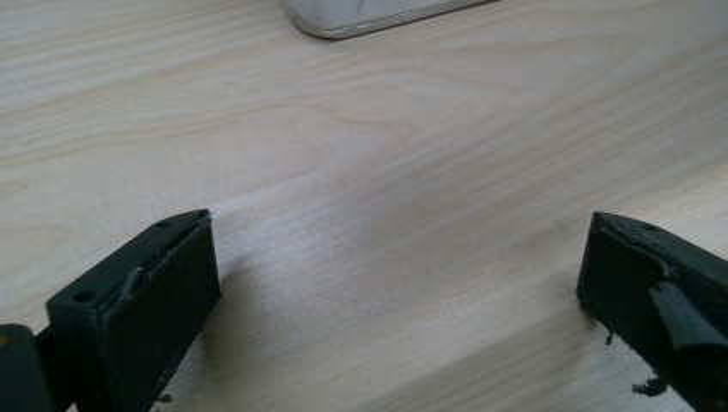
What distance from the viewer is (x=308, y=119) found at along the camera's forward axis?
111 millimetres

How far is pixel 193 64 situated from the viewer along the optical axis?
11.8 cm

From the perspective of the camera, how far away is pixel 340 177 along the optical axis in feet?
0.342

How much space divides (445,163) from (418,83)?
0.028 metres

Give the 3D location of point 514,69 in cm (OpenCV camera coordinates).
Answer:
(4.7, -4.3, 11.7)

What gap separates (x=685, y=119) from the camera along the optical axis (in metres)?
0.108

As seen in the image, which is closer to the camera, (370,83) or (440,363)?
(440,363)

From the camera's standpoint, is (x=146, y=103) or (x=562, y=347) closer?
(x=562, y=347)

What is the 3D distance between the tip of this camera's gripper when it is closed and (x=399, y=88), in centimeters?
4.4

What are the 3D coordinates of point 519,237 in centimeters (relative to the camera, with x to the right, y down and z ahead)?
(4.1, 0.8, 9.8)

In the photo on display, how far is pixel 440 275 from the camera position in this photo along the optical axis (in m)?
0.095

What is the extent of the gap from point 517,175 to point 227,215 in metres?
0.081

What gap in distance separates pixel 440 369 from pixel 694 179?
0.285ft

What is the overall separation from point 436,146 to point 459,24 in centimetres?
4.8

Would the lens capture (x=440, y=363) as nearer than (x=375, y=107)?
Yes

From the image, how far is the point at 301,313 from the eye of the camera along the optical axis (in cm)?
9.3

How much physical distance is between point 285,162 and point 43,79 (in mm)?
83

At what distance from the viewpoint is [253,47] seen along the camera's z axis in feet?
0.396

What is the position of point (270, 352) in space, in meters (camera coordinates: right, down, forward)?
(-0.023, 0.036, 0.091)

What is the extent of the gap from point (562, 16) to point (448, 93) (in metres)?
0.053

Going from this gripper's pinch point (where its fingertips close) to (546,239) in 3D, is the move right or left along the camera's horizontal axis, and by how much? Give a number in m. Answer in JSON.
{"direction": "right", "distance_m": 0.038}

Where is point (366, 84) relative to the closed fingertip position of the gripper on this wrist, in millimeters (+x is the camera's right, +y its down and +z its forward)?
(-9, -45, 1)

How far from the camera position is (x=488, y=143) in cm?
10.8

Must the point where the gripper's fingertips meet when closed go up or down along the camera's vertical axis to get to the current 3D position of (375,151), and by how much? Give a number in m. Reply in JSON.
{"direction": "up", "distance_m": 0.023}

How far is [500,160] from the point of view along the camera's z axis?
0.346 ft
